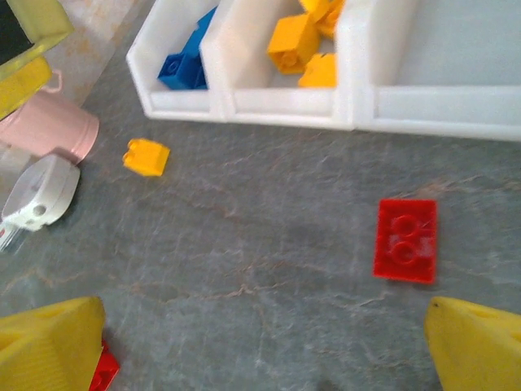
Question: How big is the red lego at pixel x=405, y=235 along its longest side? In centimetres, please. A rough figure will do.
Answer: 5 cm.

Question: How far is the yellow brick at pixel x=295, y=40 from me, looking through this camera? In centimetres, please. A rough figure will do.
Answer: 27 cm.

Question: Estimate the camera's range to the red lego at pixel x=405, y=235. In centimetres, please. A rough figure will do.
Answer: 19 cm.

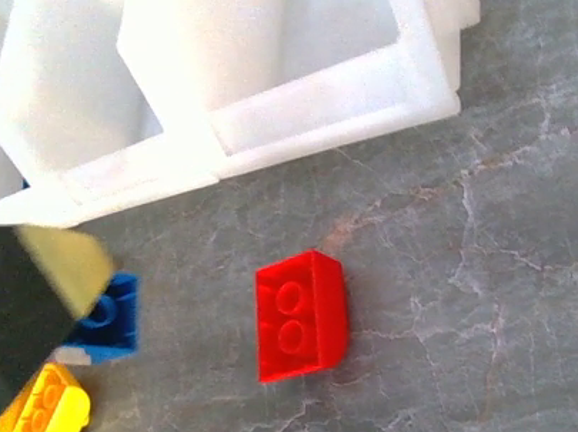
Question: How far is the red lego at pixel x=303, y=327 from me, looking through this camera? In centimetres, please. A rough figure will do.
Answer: 22 cm.

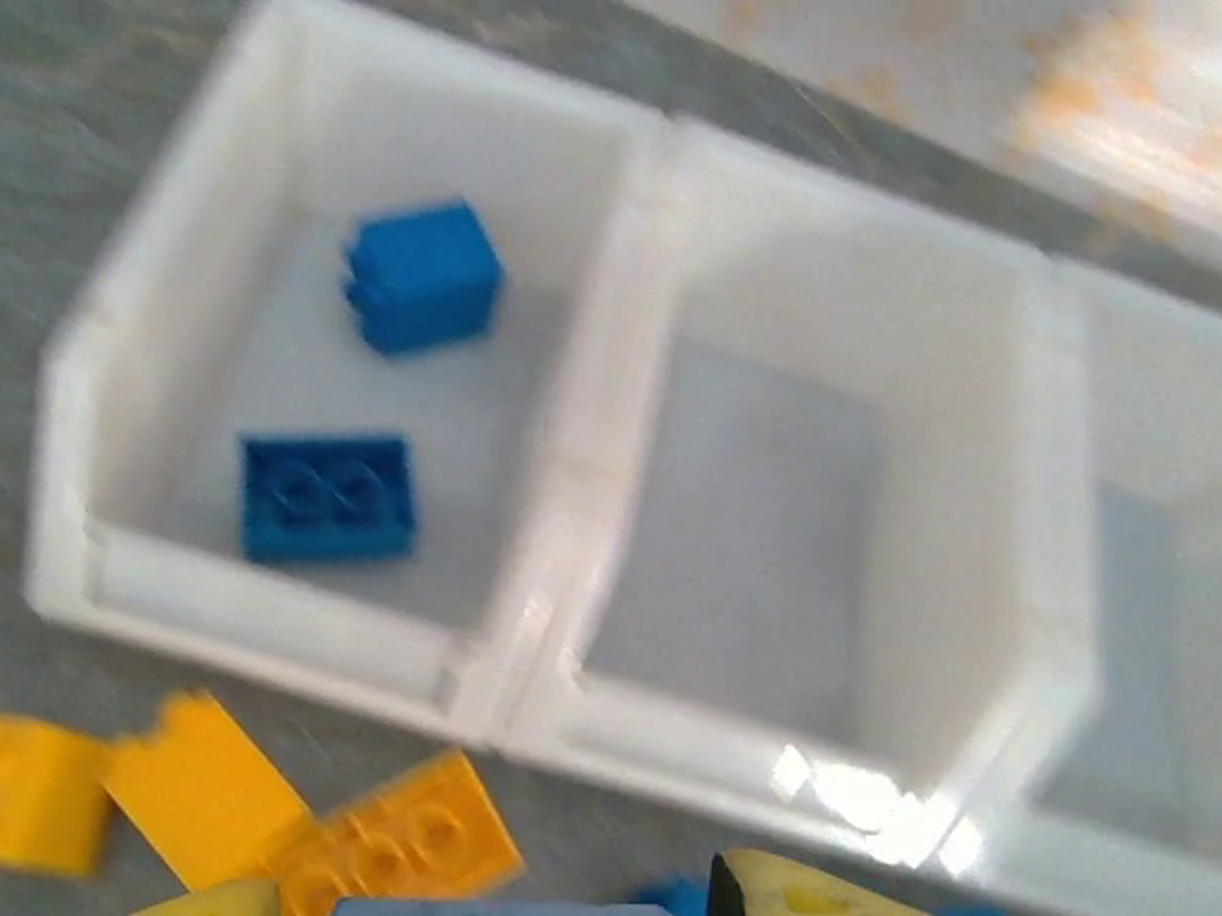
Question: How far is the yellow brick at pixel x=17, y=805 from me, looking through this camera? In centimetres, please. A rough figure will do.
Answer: 21 cm.

